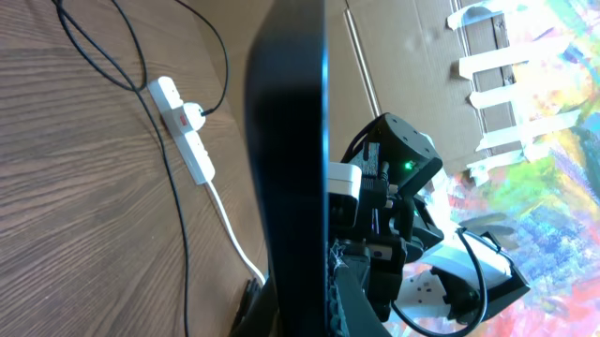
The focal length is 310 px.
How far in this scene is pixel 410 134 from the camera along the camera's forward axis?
0.272 m

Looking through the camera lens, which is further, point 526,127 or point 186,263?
point 526,127

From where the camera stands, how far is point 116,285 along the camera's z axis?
0.328 meters

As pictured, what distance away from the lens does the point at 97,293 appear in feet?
0.991

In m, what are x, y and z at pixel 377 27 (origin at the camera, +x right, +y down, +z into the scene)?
(0.226, -0.419, 0.897)

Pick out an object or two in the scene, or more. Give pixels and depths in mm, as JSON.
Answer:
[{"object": "phone", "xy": [285, 140], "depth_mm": 44}, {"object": "socket", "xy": [183, 126], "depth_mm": 530}]

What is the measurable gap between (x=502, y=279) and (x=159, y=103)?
60.2 centimetres

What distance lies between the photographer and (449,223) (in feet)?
1.243

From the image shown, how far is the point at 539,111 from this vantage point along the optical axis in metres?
0.952

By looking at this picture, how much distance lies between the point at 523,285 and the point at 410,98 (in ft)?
2.173

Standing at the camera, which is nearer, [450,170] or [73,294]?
[73,294]

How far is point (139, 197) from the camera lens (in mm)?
410

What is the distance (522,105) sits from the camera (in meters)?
0.948

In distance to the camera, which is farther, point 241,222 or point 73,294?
point 241,222

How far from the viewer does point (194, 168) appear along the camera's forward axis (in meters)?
0.571

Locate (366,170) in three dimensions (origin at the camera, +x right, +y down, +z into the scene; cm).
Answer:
(5.5, 0.2, 25.8)

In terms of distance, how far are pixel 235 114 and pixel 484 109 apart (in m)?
0.787

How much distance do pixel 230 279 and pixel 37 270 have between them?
36.5 cm
